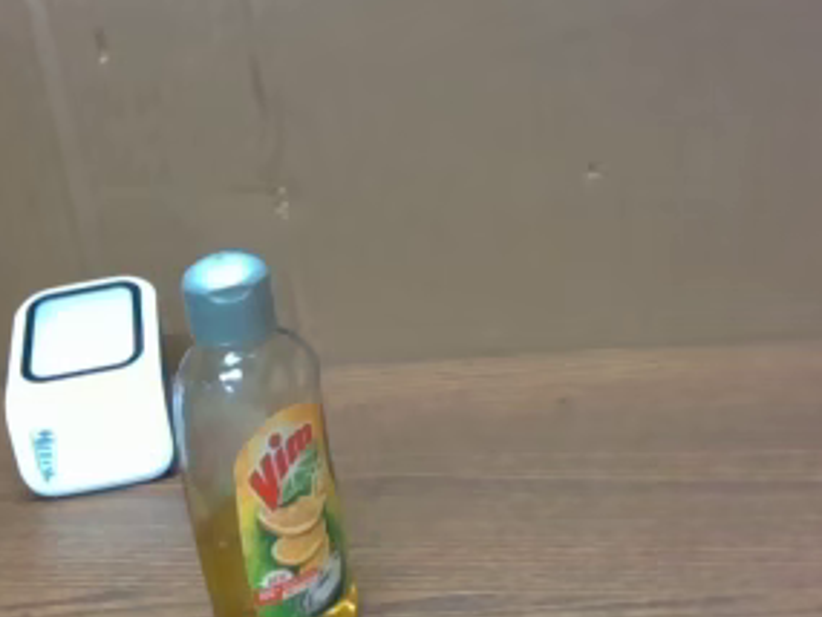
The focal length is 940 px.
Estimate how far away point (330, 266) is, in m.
0.614
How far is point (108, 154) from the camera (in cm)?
61.8
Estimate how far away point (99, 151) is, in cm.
61.8
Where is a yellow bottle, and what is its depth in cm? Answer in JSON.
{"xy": [246, 387], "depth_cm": 33.0}
